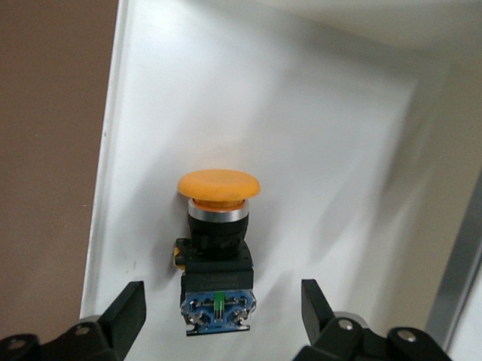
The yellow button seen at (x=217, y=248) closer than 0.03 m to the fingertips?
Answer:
No
